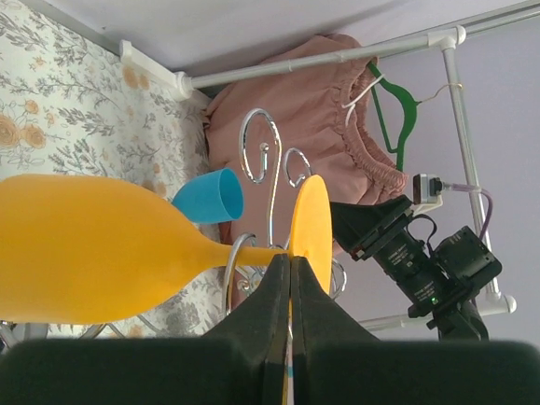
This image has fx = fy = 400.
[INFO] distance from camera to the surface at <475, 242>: 19.0 inches
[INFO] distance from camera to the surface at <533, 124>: 31.1 inches
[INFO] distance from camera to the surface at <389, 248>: 19.8 inches
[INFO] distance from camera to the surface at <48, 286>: 5.4 inches
